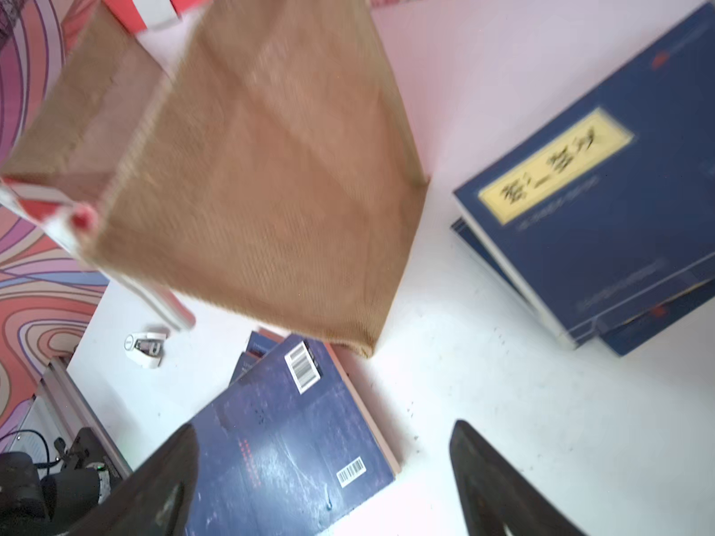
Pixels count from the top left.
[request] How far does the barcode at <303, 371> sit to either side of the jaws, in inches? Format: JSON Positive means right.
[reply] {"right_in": -1.0}
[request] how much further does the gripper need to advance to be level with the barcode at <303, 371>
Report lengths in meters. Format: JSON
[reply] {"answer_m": 0.163}
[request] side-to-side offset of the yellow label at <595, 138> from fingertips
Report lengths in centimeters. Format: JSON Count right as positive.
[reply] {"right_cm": 19.2}
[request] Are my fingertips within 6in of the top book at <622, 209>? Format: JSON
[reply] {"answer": false}
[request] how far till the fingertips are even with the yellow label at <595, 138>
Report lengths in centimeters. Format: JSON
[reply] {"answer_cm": 17.0}
